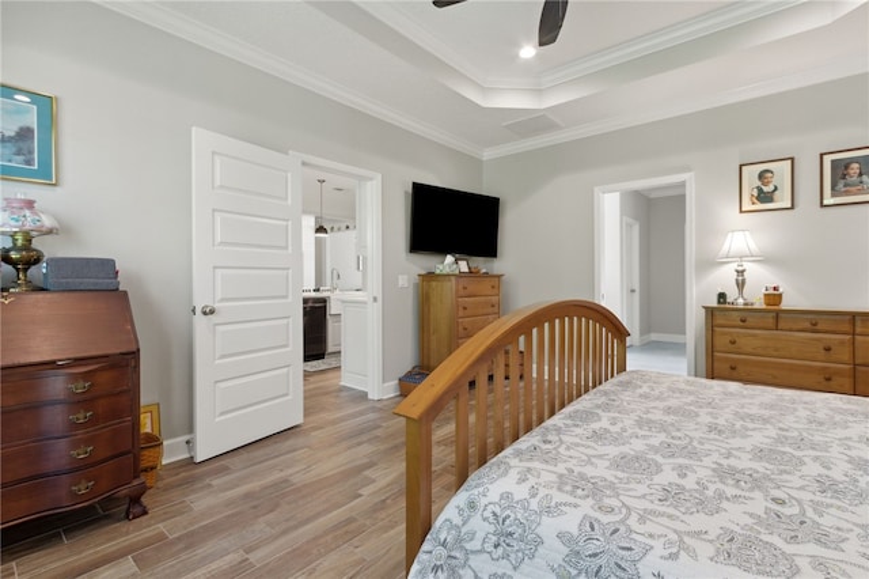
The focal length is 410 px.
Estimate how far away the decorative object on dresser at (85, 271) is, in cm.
193.8
